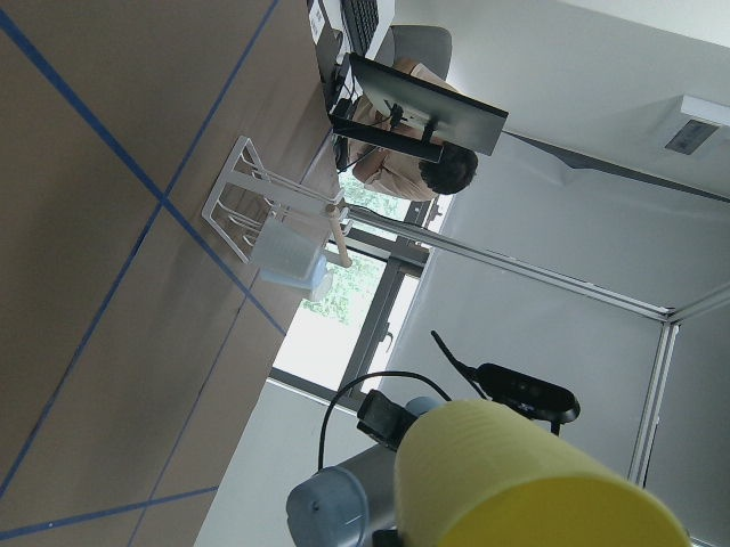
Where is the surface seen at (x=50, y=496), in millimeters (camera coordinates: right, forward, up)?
(-365, 612, -255)

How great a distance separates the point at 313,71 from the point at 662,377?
1086 millimetres

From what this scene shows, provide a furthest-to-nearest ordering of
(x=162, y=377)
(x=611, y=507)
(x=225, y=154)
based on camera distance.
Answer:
1. (x=162, y=377)
2. (x=225, y=154)
3. (x=611, y=507)

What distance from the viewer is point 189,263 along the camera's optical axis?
0.74 m

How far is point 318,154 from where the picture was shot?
113.2 cm

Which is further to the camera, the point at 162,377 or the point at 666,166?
the point at 666,166

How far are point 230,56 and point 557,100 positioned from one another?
230.0cm

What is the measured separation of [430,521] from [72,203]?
459 mm

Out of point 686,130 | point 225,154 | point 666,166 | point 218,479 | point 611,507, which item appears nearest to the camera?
point 611,507

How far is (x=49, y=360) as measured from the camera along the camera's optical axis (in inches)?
20.82

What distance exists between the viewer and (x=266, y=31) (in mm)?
727

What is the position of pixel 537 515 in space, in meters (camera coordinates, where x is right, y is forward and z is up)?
(0.050, 0.153, -0.069)

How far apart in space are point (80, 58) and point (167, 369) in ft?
1.57

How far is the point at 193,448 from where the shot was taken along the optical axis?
3.327ft

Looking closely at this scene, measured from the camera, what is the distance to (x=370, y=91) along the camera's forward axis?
1150 mm

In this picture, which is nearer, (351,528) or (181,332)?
(351,528)

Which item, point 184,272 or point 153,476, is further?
point 153,476

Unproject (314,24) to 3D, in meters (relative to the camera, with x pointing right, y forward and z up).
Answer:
(-0.093, 0.957, 0.456)

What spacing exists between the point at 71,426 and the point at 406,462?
547 mm

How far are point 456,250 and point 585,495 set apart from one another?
128.0 centimetres

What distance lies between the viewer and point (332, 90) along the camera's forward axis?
48.23 inches

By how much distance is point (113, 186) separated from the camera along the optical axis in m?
0.53

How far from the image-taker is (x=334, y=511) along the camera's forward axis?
0.50 m
